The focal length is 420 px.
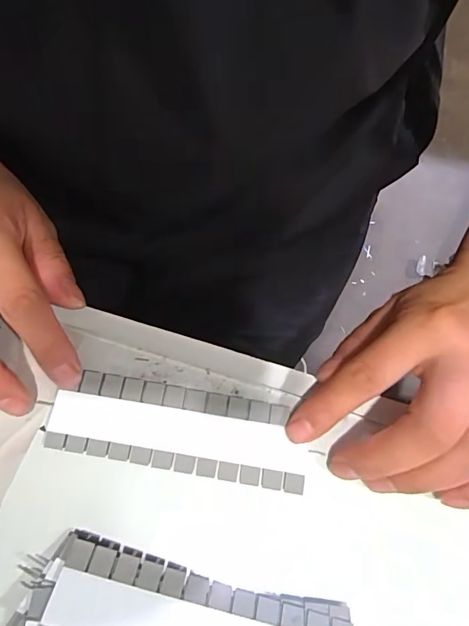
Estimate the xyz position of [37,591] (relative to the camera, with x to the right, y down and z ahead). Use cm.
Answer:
(-8.2, 11.6, 17.5)

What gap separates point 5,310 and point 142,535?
121 millimetres

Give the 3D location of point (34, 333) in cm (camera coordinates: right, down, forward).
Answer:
(-9.2, 0.9, 19.4)

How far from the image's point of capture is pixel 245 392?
0.708 ft

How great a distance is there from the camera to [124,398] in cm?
20.9

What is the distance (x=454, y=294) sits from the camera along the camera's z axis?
21.3 cm

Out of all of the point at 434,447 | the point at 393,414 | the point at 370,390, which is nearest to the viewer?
the point at 434,447

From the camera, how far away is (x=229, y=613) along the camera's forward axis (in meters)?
0.179

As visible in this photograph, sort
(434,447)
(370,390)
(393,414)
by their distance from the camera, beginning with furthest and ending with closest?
(393,414)
(370,390)
(434,447)

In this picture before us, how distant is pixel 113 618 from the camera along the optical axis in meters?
0.173

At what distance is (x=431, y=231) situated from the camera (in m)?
1.064

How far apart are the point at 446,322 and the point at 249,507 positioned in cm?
12.5

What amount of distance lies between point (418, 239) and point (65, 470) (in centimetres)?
106.0

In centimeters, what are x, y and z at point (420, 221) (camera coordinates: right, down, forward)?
(47.6, -23.4, 108.0)

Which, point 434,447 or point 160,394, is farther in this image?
point 160,394

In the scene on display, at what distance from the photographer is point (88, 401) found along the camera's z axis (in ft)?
0.683

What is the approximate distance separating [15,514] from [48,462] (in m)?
0.027

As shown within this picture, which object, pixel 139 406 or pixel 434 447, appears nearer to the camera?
pixel 434 447

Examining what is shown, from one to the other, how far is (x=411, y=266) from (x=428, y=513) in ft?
2.877

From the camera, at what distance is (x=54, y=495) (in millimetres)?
200

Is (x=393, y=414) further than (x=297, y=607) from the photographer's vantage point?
Yes

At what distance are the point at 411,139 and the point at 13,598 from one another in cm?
41.6

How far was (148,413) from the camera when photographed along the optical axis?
20.6cm
